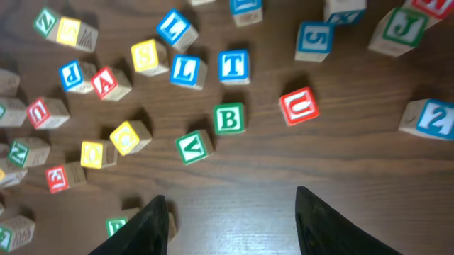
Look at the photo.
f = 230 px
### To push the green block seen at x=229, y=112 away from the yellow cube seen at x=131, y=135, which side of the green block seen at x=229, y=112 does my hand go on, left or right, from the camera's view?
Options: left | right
left

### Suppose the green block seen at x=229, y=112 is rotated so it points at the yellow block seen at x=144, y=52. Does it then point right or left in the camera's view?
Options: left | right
left

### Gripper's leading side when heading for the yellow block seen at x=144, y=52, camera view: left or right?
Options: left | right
left

